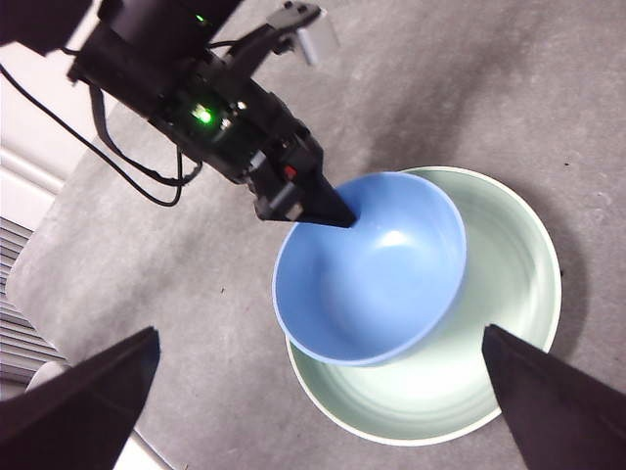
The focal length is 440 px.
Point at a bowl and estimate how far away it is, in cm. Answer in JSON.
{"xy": [377, 269], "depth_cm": 33.8}
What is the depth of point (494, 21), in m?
0.40
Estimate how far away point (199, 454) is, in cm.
37.2
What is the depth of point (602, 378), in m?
0.25
